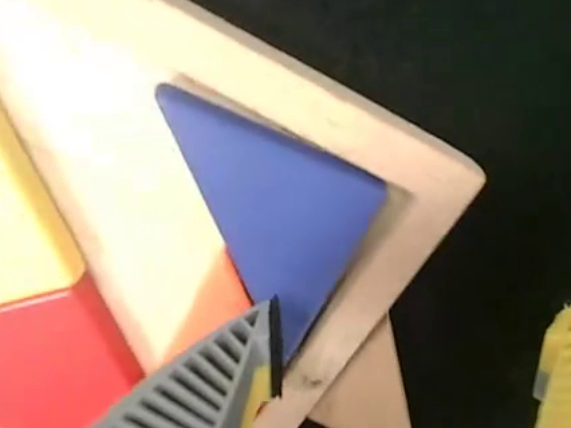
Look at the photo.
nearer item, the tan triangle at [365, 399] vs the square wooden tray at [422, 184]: The square wooden tray
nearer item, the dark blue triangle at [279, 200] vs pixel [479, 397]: The dark blue triangle at [279, 200]
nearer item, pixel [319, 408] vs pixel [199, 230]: Pixel [199, 230]
